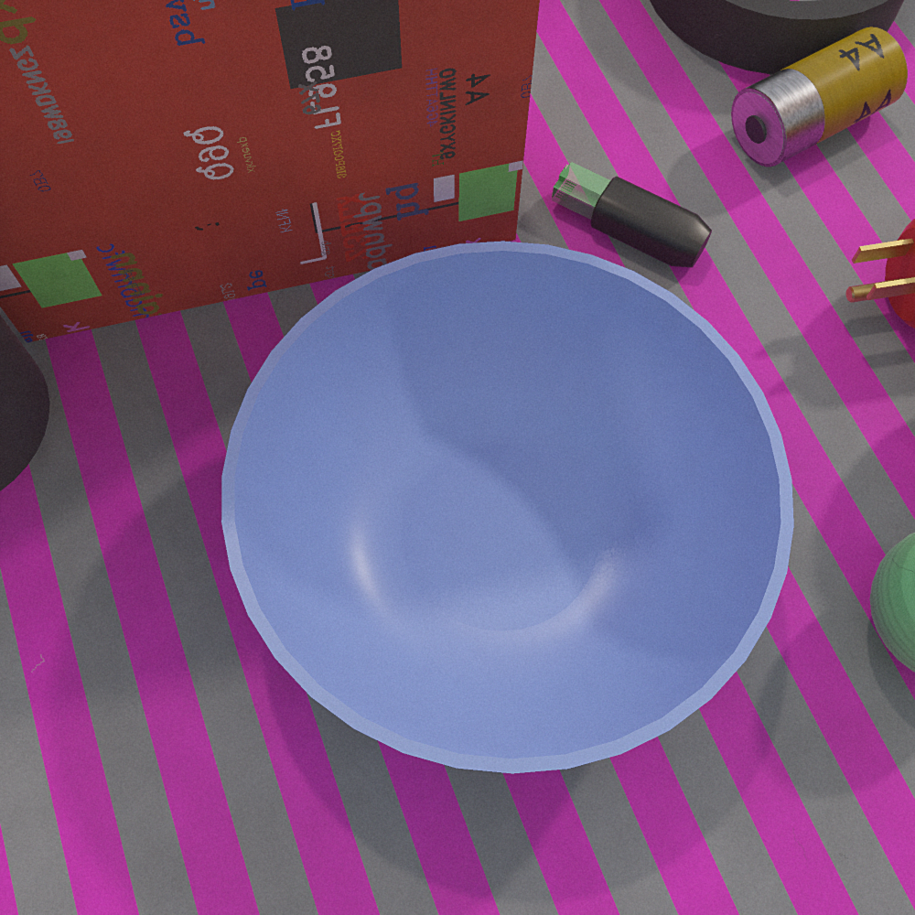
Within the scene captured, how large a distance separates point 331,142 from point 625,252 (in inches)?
4.13

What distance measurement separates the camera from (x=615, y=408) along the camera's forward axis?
0.935ft

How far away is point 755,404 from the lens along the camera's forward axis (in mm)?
252

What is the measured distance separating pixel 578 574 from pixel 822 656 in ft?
0.22

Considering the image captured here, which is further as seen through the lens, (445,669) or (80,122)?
(445,669)

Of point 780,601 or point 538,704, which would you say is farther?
point 780,601

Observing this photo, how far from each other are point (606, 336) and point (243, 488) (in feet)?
0.35

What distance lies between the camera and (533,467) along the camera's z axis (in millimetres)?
287

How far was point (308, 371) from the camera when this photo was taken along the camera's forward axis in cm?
26.6

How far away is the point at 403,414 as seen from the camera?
28.8 centimetres

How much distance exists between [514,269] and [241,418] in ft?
0.27

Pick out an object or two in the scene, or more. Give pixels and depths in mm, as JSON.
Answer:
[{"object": "bowl", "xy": [507, 507], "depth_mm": 283}]

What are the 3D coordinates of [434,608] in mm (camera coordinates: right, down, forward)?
(-6, 40, 271)

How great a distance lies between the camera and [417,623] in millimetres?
269

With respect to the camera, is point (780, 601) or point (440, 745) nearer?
point (440, 745)

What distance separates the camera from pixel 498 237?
0.32m

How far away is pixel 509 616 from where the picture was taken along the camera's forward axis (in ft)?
0.89

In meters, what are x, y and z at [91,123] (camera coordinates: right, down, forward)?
(-0.085, -0.077, 0.237)
